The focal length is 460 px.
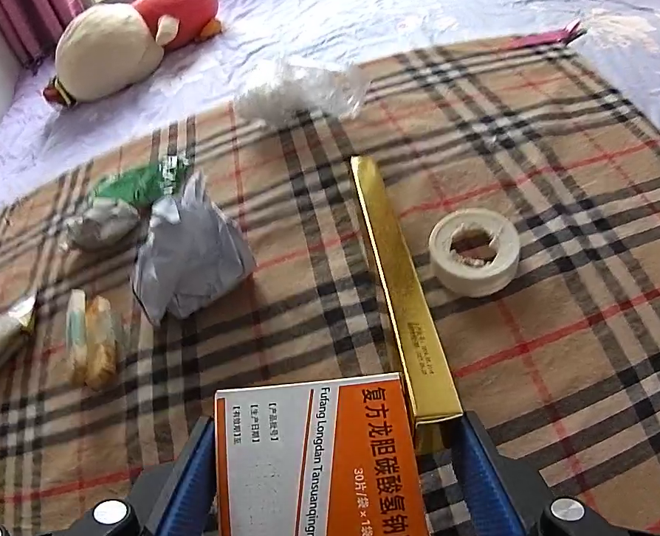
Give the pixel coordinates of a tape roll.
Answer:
[472,251]

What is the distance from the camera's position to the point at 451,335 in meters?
0.17

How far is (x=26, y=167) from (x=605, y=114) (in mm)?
1211

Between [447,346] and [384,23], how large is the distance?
0.97 m

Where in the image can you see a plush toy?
(129, 37)

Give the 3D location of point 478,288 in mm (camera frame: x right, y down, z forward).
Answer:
(61, 8, 180)

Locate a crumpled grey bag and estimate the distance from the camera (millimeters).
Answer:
[188, 258], 191 millimeters

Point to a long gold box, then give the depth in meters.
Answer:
(402,295), 0.141 meters

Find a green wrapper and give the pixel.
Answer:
(129, 188)

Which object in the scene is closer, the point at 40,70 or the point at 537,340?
the point at 537,340

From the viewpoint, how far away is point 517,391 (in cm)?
15.4

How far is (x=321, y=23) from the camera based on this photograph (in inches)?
39.65

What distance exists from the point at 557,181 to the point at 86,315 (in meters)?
0.25

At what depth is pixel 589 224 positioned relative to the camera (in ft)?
0.62

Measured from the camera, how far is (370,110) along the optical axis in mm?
286

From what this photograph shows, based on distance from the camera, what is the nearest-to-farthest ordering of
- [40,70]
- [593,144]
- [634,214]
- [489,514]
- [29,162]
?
[489,514]
[634,214]
[593,144]
[29,162]
[40,70]

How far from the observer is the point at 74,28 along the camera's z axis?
3.089ft

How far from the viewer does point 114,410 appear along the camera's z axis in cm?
19.2

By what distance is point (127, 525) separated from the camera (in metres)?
0.07

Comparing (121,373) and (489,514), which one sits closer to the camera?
(489,514)

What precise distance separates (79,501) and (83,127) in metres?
1.09

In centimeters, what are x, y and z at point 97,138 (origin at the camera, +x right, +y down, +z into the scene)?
(-53.8, -30.9, 92.7)
